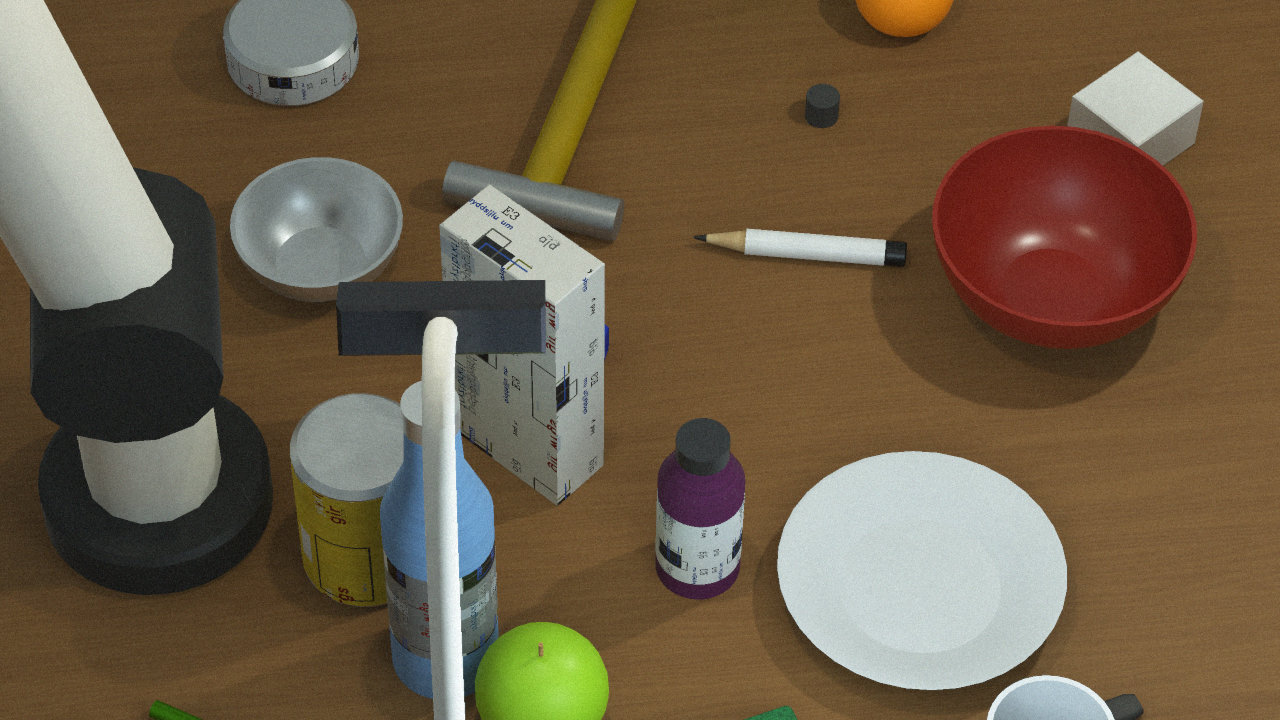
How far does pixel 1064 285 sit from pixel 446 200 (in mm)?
385

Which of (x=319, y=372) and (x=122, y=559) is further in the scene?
(x=319, y=372)

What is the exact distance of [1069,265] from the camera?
2.02m

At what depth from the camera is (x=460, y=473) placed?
66.92 inches

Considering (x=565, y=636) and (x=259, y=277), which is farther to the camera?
(x=259, y=277)

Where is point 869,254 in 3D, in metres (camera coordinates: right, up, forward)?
(0.141, 0.065, 2.016)

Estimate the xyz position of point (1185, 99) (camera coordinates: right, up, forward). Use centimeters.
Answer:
(34.1, 16.3, 206.0)

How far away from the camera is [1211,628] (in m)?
1.86

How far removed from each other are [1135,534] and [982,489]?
9.2 cm

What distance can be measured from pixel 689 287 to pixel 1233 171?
35.8 cm

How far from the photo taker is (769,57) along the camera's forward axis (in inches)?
84.07

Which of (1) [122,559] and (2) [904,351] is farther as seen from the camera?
(2) [904,351]

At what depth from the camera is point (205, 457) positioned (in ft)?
6.05

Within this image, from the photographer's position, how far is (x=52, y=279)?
5.537ft

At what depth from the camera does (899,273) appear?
2.02 m

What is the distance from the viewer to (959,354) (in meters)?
1.98

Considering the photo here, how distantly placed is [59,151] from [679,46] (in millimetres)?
615

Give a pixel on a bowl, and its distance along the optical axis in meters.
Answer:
[316,227], 2.035 meters
